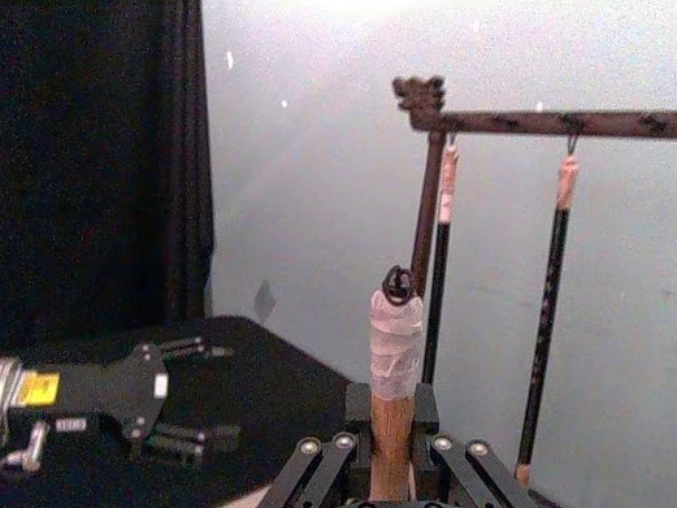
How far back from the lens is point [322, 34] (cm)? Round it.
That's 68 cm.
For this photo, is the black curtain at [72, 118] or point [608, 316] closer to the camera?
Point [608, 316] sits closer.
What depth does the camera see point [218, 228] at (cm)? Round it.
Its depth is about 98 cm.
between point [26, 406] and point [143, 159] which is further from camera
The more distant is point [143, 159].
